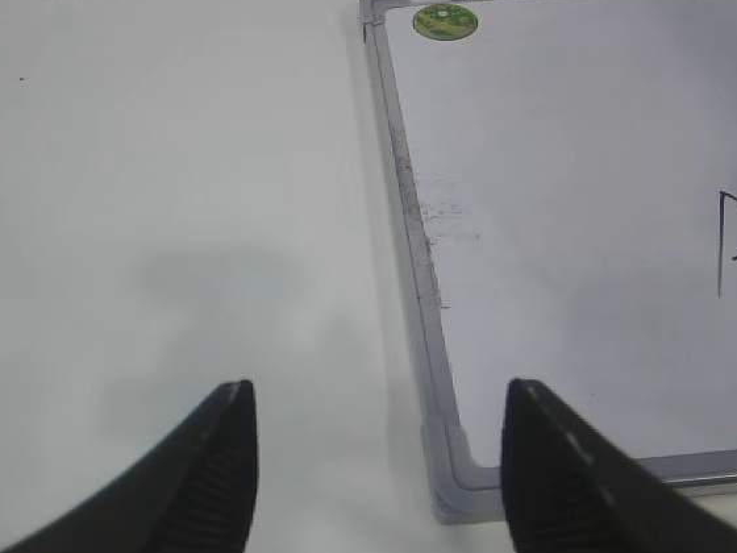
Q: More than 19 cm between the camera and the white table near (145,159)? Return a boolean.
A: true
Q: What is the distance between the camera and pixel (150,256)?
A: Pixel (150,256) sits about 40.1 cm away.
Q: From the camera's point of view, is pixel (546,452) or pixel (71,410) farther away?
A: Pixel (71,410), it's more distant.
